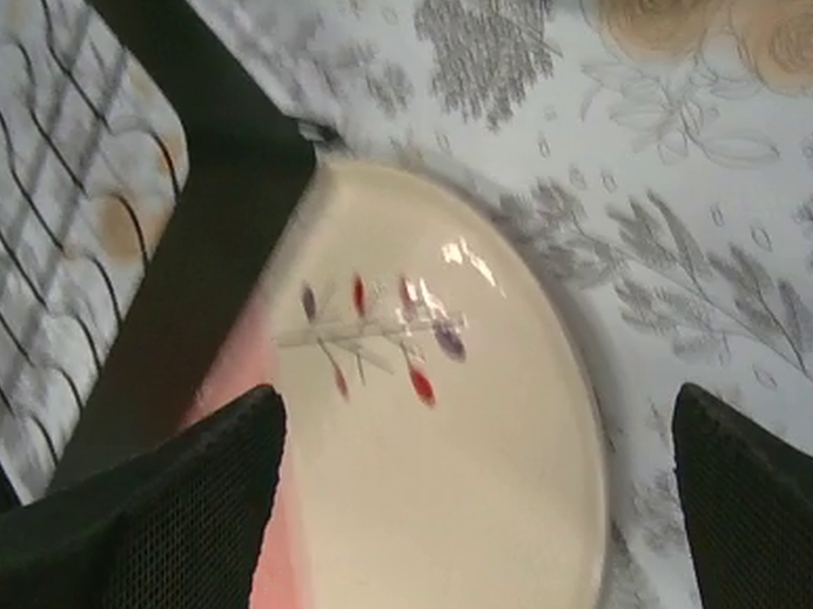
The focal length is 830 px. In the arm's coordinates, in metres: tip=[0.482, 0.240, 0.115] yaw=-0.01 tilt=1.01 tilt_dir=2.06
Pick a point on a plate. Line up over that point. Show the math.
Plate: pixel (425, 599)
Spot straight below the gripper: (697, 354)
Gap right in the picture ≈ -0.094 m
Gap up in the picture ≈ -0.090 m
Picture right, in the arm's axes = (cos(yaw), sin(yaw)) = (cos(-0.01), sin(-0.01)) = (1.000, -0.010)
Picture up, in the arm's axes = (-sin(yaw), cos(yaw)) = (0.010, 1.000)
Move = gap right × picture right + gap up × picture up = -0.094 × (1.000, -0.010) + (-0.090) × (0.010, 1.000) = (-0.095, -0.089) m
Goal = tip + move = (0.482, 0.240) + (-0.095, -0.089) = (0.387, 0.151) m
Distance to move = √((-0.095)² + (-0.089)²) = 0.130 m
Lined up before moving (within 0.02 m)? 0.130 ≥ 0.02, so no
